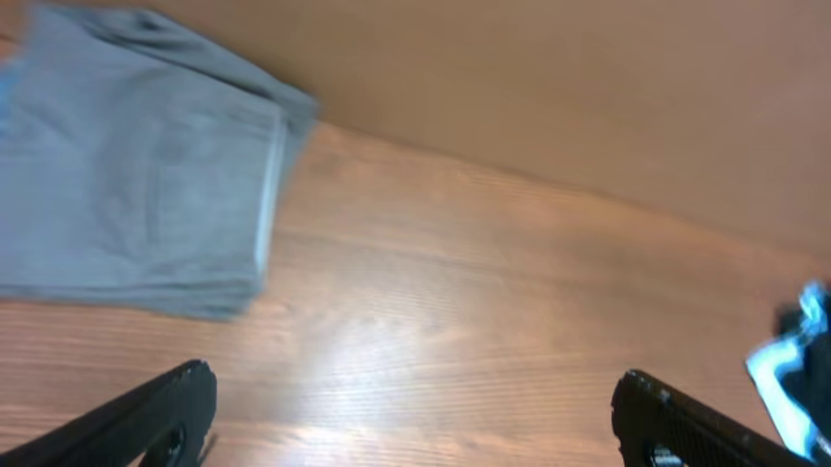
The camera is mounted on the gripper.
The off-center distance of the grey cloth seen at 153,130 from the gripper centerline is 26.3 centimetres left.
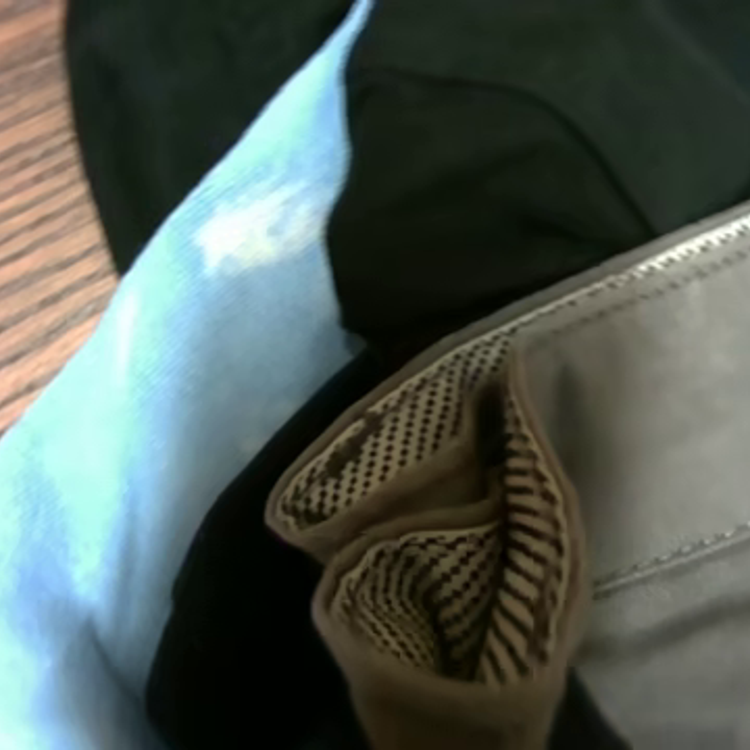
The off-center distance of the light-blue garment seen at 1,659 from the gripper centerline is 6.2 centimetres left.
